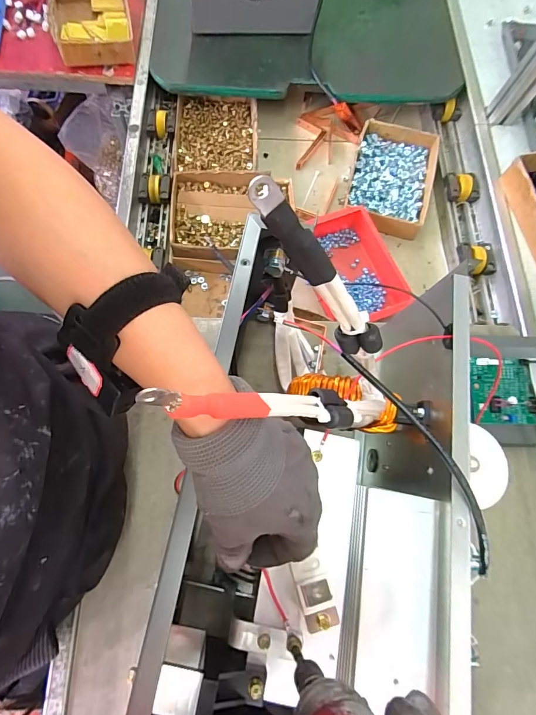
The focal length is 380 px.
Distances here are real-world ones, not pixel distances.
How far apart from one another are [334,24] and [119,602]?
40.96 inches

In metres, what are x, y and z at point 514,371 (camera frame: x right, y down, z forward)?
(0.331, 0.015, 0.540)

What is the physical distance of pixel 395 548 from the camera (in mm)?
319

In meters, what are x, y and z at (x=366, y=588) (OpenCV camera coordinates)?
(0.073, 0.172, 0.306)

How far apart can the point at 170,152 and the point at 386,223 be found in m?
0.42

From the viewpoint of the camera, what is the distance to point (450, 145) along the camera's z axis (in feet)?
2.45

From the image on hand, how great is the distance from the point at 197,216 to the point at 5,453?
574mm

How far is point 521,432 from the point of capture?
547 mm

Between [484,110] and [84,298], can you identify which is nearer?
[84,298]

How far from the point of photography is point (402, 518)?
327 mm

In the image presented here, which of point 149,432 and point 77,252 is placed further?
point 149,432

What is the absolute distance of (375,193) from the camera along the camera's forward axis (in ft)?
2.29

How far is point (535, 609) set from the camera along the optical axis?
0.50 meters

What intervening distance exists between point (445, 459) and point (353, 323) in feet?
0.42

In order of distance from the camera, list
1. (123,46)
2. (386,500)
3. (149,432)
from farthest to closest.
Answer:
(123,46) → (149,432) → (386,500)

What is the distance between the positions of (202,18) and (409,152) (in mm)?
480

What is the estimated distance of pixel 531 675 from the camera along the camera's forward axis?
1.591 feet

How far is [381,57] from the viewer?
71.1cm

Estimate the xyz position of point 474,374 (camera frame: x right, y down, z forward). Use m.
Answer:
(0.278, 0.020, 0.540)

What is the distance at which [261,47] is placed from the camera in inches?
28.38

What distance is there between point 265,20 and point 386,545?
2.863ft

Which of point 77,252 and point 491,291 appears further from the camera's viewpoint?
point 491,291

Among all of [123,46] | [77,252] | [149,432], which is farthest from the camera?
[123,46]
